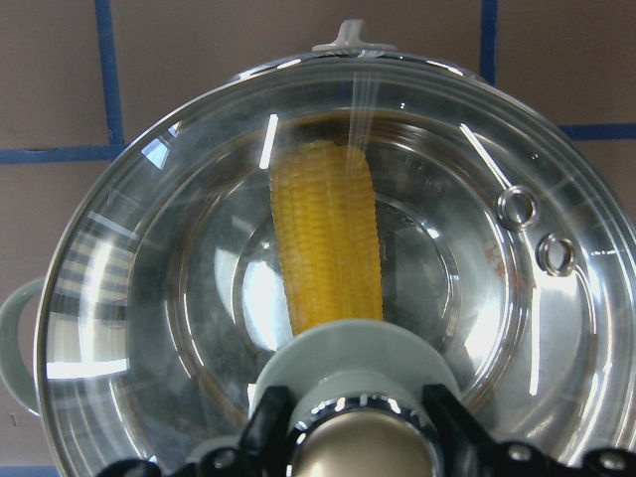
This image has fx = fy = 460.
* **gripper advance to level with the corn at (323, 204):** 5.7 centimeters
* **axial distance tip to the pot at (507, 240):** 6.5 centimeters
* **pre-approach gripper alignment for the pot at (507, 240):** 7.7 centimeters to the right; 5.2 centimeters up
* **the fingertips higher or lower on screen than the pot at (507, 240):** lower
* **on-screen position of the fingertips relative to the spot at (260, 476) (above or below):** above
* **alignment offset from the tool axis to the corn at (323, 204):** 1.1 centimeters to the left; 7.0 centimeters up
